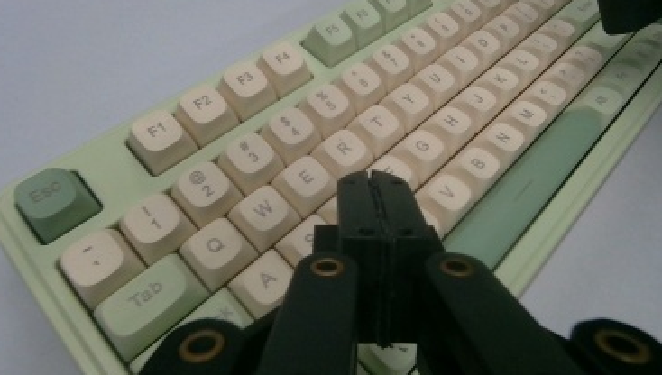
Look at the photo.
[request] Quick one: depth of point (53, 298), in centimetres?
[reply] 11 cm
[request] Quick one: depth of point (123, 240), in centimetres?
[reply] 12 cm
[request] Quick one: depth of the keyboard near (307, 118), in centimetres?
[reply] 15 cm
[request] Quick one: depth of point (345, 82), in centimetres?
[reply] 16 cm
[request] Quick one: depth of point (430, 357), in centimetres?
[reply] 7 cm
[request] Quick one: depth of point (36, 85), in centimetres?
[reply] 19 cm
